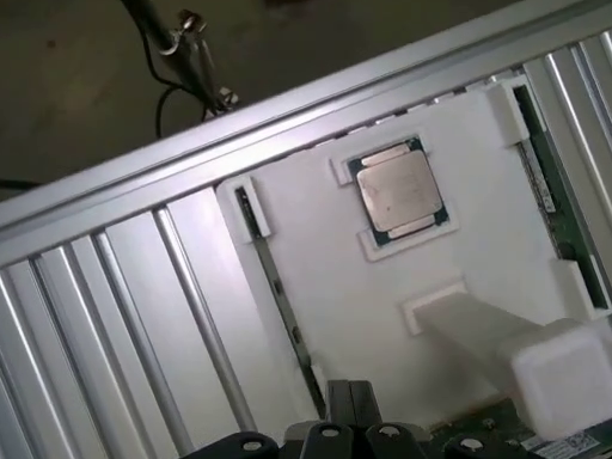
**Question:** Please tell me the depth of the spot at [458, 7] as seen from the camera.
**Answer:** 116.6 centimetres

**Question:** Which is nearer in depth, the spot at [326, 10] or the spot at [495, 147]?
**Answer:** The spot at [495, 147]

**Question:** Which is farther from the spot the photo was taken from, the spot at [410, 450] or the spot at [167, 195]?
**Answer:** The spot at [167, 195]

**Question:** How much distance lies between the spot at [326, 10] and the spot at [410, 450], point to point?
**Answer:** 121.9 centimetres

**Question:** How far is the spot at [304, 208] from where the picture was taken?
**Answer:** 28.2 centimetres

